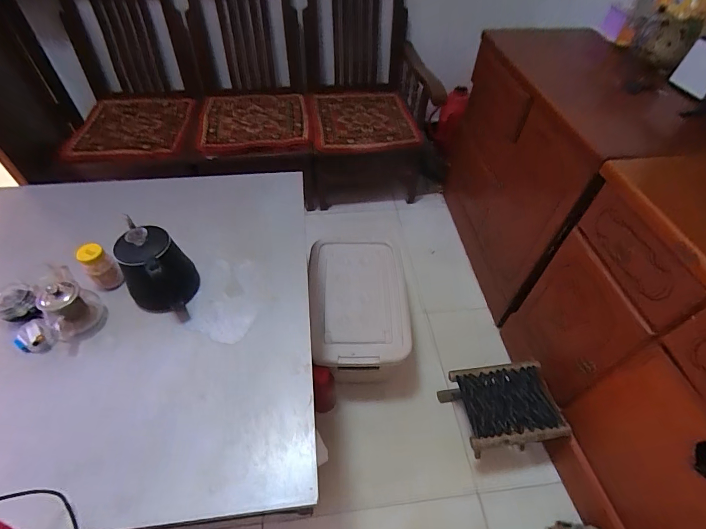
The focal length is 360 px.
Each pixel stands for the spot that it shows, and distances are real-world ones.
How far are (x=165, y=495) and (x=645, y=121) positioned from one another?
1.55m

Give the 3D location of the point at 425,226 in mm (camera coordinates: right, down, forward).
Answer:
(318, -168, 1599)

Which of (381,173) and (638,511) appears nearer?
(638,511)

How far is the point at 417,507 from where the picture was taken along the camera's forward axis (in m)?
0.99

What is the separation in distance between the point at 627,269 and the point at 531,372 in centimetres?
42.9

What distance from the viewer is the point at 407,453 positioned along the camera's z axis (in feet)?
3.51

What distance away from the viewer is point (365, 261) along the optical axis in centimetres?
119.2

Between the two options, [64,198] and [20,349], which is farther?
[64,198]

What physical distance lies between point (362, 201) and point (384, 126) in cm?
35.2

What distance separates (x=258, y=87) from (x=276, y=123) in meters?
0.44

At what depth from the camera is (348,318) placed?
105.2 centimetres

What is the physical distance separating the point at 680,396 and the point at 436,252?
2.870 feet

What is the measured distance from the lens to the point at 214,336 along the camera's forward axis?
2.476ft

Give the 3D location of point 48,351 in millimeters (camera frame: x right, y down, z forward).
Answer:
(-614, 175, 731)

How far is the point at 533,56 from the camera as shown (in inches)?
45.92

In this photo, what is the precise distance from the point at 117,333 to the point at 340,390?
65.0 cm

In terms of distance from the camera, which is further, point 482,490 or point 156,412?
point 482,490

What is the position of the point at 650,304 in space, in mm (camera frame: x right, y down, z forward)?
(576, 77, 701)

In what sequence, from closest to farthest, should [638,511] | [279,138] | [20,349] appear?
[20,349] → [638,511] → [279,138]

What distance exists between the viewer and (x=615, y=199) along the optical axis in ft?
2.49

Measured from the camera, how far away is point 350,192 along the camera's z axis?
1.65 m

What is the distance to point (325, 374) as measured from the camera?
101.1 cm

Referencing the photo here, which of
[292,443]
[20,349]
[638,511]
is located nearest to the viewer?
[292,443]
